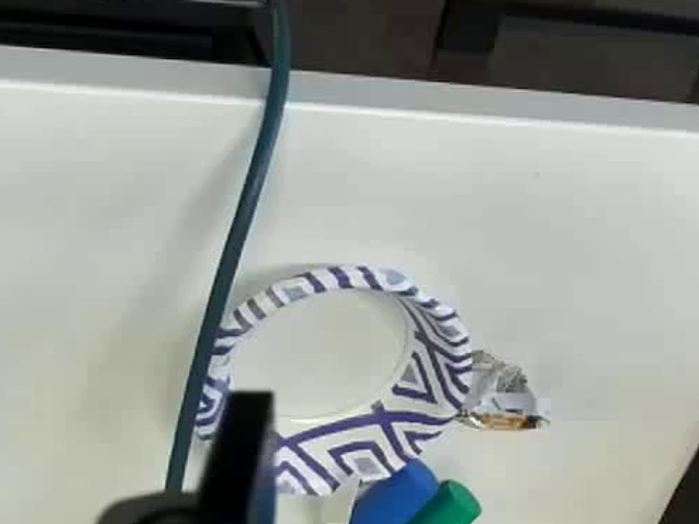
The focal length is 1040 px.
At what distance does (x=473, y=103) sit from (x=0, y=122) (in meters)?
0.225

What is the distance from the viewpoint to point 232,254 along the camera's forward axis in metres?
0.478

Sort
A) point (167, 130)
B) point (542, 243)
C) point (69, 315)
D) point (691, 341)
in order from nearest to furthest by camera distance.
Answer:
point (167, 130), point (69, 315), point (542, 243), point (691, 341)

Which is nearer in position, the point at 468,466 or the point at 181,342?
the point at 181,342

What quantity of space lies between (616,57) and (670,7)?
15.8cm

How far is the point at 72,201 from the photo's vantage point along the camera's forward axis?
48.4 centimetres

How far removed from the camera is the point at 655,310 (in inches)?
24.24

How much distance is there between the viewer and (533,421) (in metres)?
0.597

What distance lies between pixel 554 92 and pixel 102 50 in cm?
25.6

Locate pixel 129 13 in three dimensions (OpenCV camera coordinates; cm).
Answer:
(-10.5, -11.8, 50.2)

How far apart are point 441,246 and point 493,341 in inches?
3.12

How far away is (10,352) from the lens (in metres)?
0.521

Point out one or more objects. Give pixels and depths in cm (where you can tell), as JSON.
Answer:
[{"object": "foil wrapper", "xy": [503, 394], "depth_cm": 59.4}, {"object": "dark cable", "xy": [242, 222]}]

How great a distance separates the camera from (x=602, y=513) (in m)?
0.712

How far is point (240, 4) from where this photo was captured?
0.508 meters

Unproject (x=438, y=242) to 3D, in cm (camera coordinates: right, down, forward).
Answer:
(4.7, -1.0, 54.8)

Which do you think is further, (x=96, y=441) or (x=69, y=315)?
(x=96, y=441)

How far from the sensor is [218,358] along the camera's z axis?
52.2 cm
